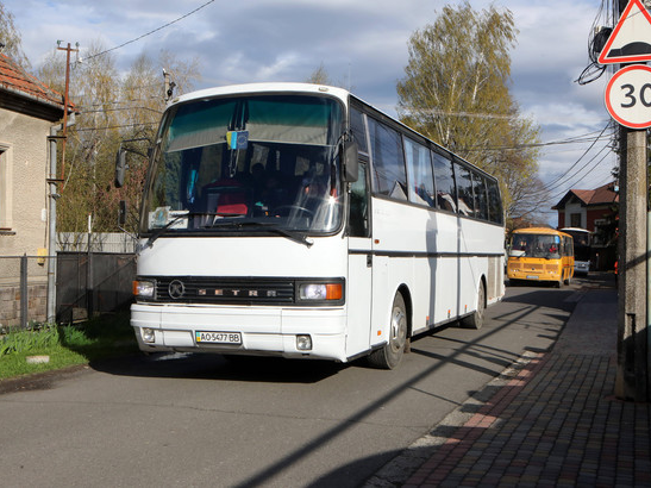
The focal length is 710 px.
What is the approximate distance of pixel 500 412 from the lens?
22.4ft

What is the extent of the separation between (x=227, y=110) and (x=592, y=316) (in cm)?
1332

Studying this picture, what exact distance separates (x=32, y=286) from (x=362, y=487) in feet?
32.5

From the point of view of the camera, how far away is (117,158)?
8.51 m

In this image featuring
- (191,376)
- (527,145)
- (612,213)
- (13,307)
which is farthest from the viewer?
(612,213)

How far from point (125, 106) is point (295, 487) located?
36963 millimetres

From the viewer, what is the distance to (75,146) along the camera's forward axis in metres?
37.8

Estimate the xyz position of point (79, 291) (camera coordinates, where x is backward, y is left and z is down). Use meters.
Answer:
(-14.17, 4.93, 0.94)

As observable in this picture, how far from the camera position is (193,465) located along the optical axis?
5.04 metres

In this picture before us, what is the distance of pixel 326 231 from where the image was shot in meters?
7.43

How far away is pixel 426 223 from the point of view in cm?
1102

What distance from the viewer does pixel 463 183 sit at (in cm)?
1432

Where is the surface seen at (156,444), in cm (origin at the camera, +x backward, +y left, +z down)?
(-560, 134, 159)

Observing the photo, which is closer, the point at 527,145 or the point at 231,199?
the point at 231,199

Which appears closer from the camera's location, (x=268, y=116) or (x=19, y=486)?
(x=19, y=486)

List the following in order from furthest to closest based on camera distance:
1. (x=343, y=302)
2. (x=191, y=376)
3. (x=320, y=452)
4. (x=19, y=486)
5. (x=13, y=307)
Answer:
1. (x=13, y=307)
2. (x=191, y=376)
3. (x=343, y=302)
4. (x=320, y=452)
5. (x=19, y=486)

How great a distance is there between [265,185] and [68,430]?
316cm

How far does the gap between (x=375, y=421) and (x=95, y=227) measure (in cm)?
2860

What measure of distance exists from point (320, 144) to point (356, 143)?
39 cm

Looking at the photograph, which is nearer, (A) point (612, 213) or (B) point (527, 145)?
(B) point (527, 145)

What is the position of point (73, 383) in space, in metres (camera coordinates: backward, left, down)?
(-8.35, 2.97, 1.65)

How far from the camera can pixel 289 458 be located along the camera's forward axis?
527 centimetres

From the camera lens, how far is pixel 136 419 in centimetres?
644
